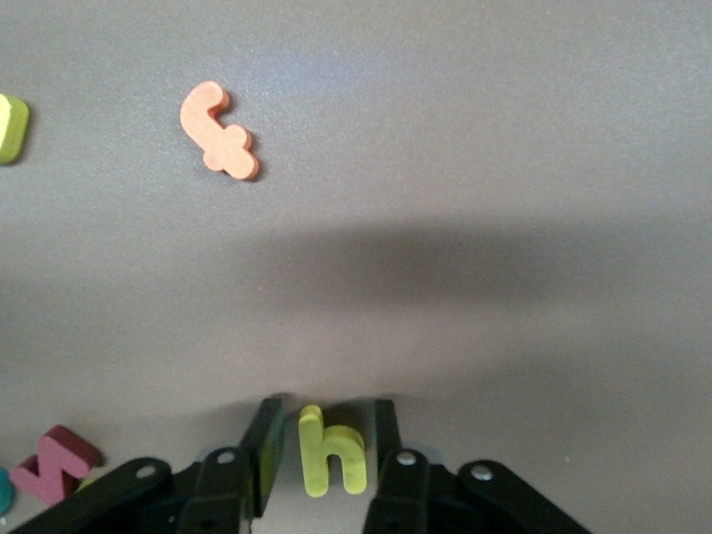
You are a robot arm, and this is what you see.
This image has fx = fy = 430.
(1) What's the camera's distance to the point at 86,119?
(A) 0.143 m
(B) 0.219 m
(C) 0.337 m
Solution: A
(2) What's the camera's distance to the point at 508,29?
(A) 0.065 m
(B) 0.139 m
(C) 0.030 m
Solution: B
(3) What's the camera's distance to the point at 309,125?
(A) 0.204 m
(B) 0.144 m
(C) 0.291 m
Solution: B
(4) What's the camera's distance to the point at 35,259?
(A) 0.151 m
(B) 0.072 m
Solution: A
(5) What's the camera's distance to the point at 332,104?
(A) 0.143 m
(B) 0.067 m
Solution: A
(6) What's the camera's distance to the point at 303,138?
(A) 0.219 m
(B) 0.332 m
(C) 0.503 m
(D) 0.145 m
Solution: D
